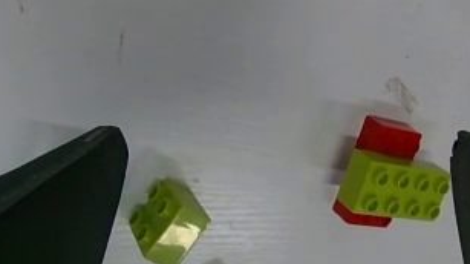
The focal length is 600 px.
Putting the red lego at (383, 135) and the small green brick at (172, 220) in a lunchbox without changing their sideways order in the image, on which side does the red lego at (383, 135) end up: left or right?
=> Right
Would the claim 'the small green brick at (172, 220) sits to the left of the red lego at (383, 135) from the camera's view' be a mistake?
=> No
